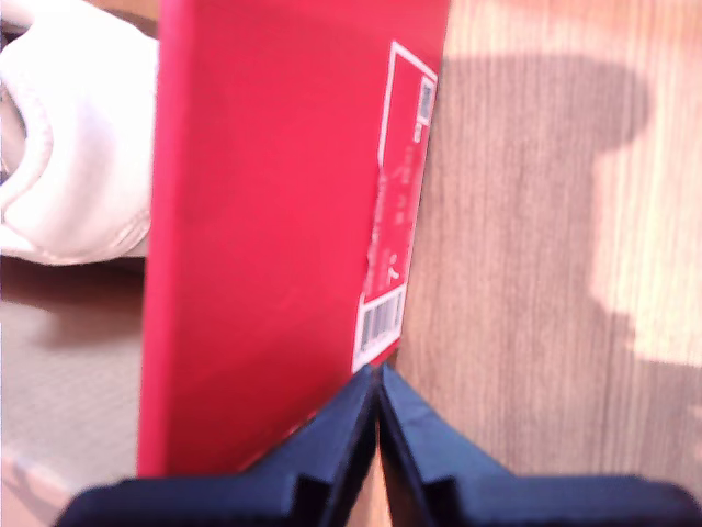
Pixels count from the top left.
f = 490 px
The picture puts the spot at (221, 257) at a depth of 7.2 cm.
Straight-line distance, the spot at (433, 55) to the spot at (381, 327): 8.2 cm.
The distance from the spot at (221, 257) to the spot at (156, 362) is 1.7 cm.
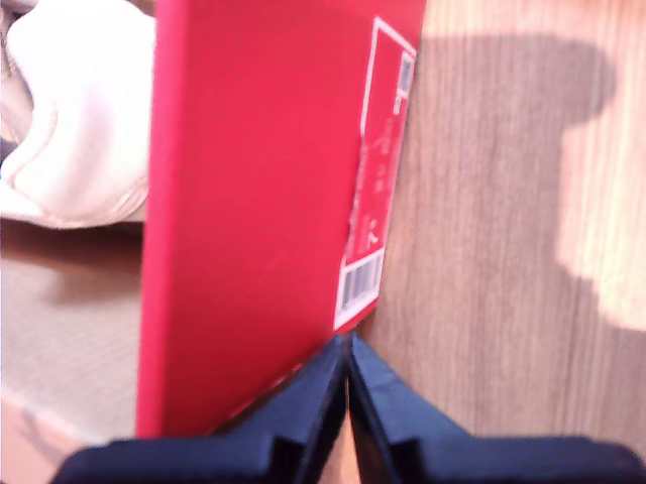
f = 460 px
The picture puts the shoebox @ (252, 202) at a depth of 8.2 cm.
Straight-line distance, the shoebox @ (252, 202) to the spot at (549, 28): 11.8 cm.
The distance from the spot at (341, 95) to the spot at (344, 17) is 1.6 cm.
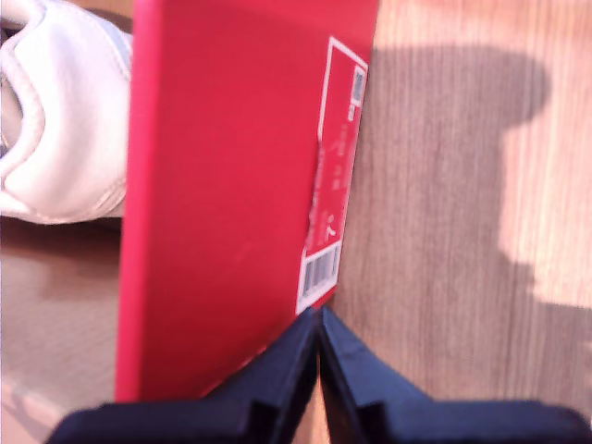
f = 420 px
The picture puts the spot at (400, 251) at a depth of 16.7 cm.
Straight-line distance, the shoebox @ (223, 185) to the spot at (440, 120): 10.3 cm.
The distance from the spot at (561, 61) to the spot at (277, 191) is 10.8 cm.
